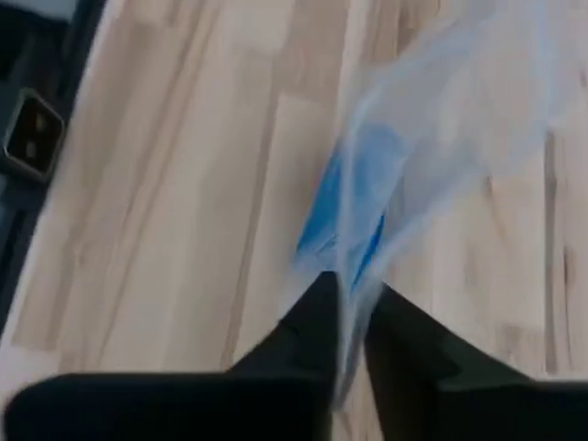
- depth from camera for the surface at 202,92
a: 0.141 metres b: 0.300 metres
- b
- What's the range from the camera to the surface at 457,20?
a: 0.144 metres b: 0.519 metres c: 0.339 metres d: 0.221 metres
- c
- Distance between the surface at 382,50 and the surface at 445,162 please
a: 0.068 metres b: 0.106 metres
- b
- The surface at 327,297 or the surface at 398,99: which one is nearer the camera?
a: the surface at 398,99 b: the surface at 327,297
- b
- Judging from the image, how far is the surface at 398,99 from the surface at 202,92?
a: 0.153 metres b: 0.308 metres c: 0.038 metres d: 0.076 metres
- a
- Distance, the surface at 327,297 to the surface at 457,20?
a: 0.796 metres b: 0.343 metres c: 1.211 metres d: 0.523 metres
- b
